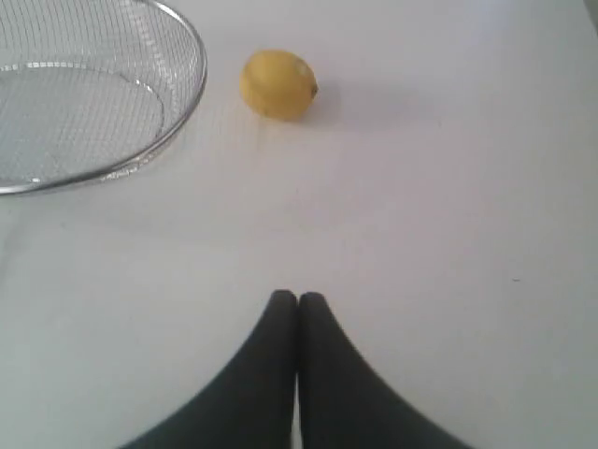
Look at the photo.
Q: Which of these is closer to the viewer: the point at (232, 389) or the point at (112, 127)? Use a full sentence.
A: In the comparison between the point at (232, 389) and the point at (112, 127), the closer to the camera is the point at (232, 389).
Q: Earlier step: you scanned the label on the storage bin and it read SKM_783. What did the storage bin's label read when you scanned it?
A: The storage bin's label read SKM_783.
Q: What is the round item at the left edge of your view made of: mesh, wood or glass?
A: Mesh
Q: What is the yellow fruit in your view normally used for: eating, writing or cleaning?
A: Eating
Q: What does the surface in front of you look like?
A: It is a plain, smooth, white or light grey surface.
